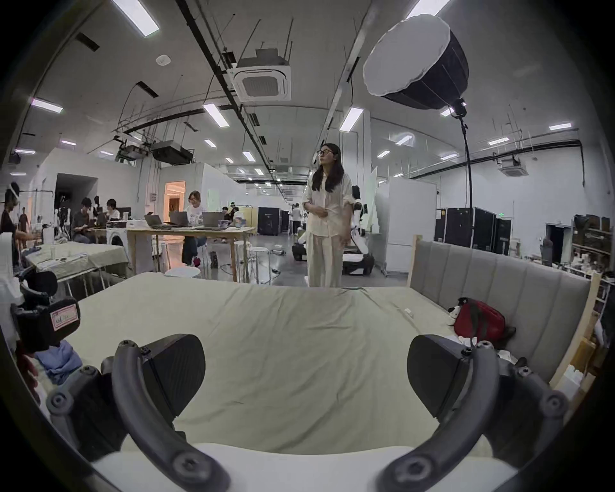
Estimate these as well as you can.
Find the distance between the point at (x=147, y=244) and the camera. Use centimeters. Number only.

209.6

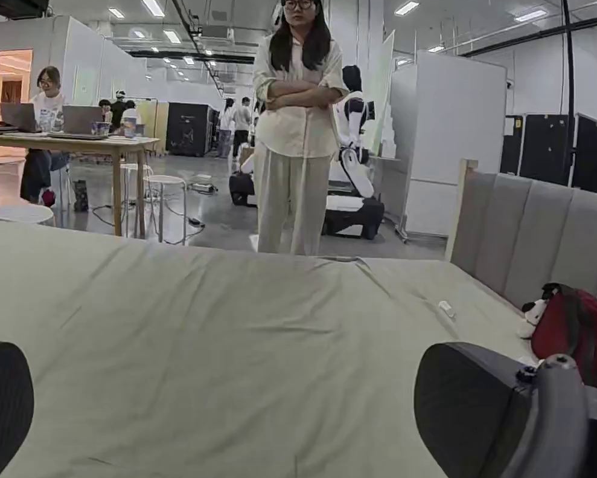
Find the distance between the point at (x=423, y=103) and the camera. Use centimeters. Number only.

289.1

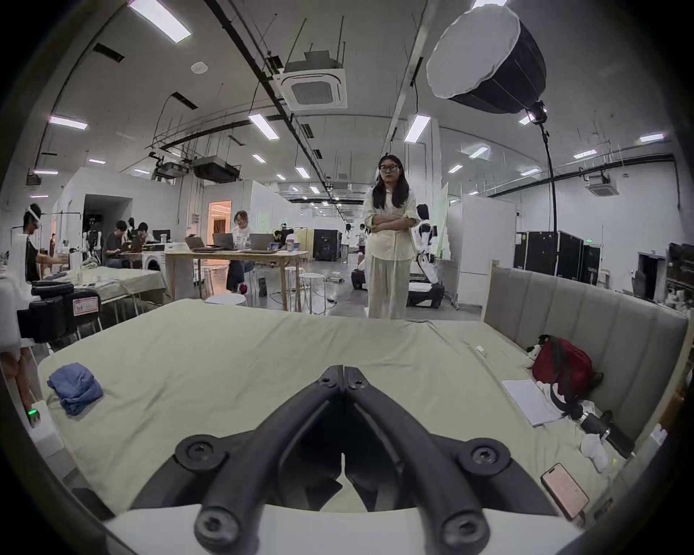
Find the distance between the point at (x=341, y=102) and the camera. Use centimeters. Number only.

255.0

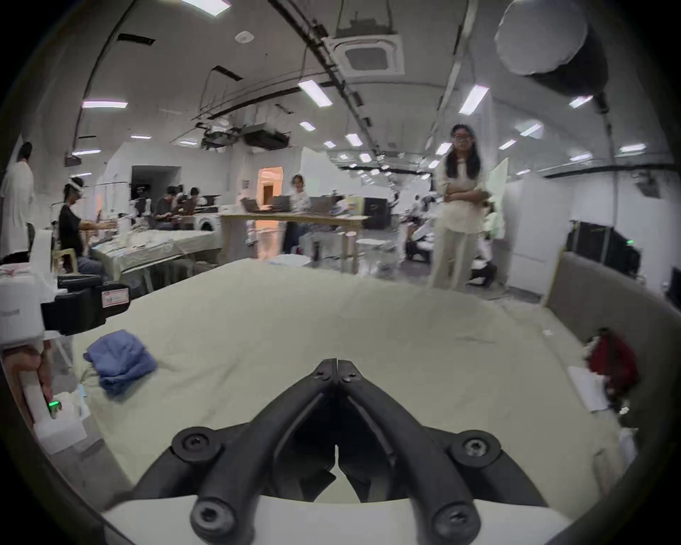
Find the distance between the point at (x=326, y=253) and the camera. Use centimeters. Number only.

346.6

